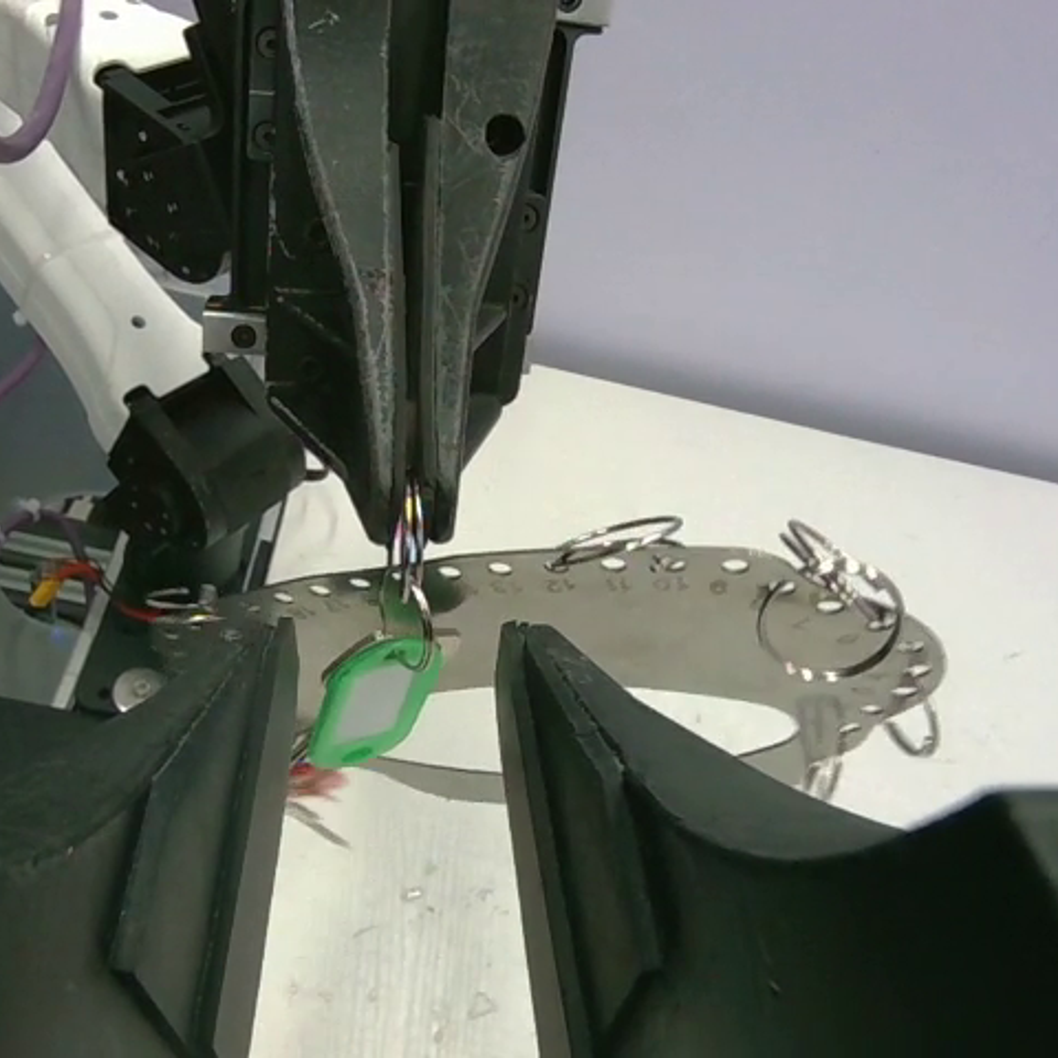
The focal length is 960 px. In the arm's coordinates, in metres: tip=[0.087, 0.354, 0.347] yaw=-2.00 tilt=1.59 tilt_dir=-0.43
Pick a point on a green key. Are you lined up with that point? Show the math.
Green key: pixel (378, 684)
Going straight down, the gripper lands at: (365, 736)
Gap right in the image: about 0.001 m
Gap up in the image: about 0.007 m
Image right, in the arm's axes = (cos(yaw), sin(yaw)) = (cos(-2.00), sin(-2.00)) = (-0.416, -0.909)
Image up, in the arm's axes = (-sin(yaw), cos(yaw)) = (0.909, -0.416)
Move = gap right * image right + gap up * image up = 0.001 * (-0.416, -0.909) + 0.007 * (0.909, -0.416) = (0.006, -0.004) m
Goal = tip + move = (0.087, 0.354) + (0.006, -0.004) = (0.093, 0.350) m
Distance to move = sqrt(0.006^2 + (-0.004)^2) = 0.007 m
Lined up (within 0.02 m)? 0.007 < 0.02, so yes
